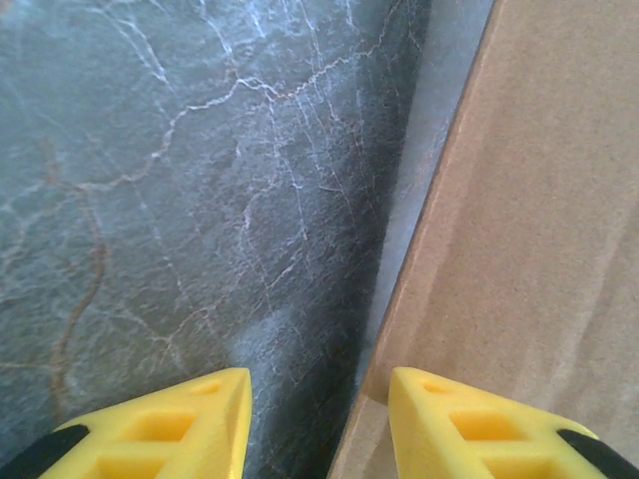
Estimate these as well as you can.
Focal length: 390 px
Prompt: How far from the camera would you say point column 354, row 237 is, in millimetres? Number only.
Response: 121

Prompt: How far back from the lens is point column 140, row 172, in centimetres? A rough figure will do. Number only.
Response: 7

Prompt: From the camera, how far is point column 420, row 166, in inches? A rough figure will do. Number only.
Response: 6

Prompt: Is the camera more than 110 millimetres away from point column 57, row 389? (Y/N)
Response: N

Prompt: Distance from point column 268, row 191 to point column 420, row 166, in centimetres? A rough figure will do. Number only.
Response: 7

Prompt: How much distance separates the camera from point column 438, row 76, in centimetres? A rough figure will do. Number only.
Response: 14

